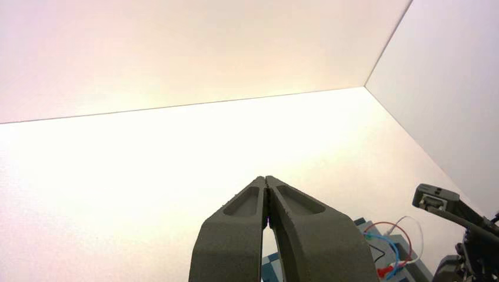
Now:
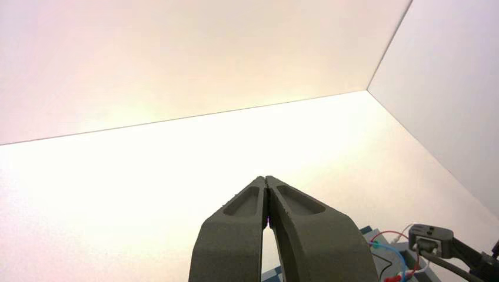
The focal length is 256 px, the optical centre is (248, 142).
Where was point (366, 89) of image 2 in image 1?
[364, 85]
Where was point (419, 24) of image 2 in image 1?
[418, 21]
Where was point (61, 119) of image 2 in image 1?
[54, 101]
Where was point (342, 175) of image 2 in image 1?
[337, 168]
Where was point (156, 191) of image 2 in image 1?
[150, 177]
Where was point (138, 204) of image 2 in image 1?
[131, 190]
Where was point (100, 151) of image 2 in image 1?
[94, 135]
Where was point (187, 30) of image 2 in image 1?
[187, 15]
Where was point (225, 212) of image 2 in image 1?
on the gripper
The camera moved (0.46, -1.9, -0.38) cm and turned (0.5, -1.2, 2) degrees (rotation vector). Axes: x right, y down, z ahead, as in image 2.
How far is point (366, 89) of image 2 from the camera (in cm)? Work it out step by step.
Same point in image 1: (364, 85)
Lens distortion: small
With the camera's turn undone = (364, 85) rotated by (-0.5, 1.2, -2) degrees = (368, 83)
Disparity in y = 83 - 89 = -6 px, too small to triangulate
Depth by eye ≈ 93.8 cm
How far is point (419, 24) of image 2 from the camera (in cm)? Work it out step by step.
Same point in image 1: (418, 21)
Lens distortion: small
With the camera's turn undone = (418, 21) rotated by (-0.5, 1.2, -2) degrees = (421, 16)
Disparity in y = 16 - 24 = -8 px, too small to triangulate
Depth by eye ≈ 71.1 cm
